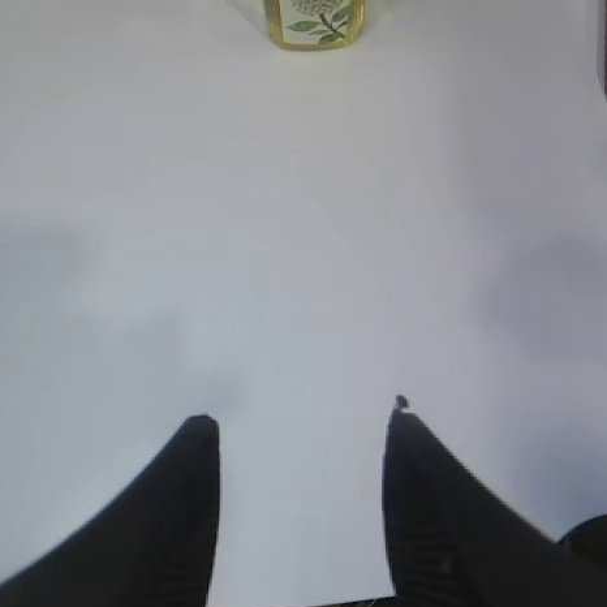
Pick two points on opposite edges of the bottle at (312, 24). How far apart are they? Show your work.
Actual size: about 5.6 cm
Endpoints: (268, 24), (362, 24)
Apparent size = 362 - 268 = 94 px
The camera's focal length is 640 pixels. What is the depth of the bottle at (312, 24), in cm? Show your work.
Distance from the camera = focal length * actual size / apparent size = 640 * 5.6 / 94 = 38.1 cm
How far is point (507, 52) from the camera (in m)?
0.393
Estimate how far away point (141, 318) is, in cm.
36.0
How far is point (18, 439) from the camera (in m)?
0.346
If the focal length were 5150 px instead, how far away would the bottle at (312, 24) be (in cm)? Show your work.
Distance from the camera = focal length * actual size / apparent size = 5150 * 5.6 / 94 = 306.8 cm
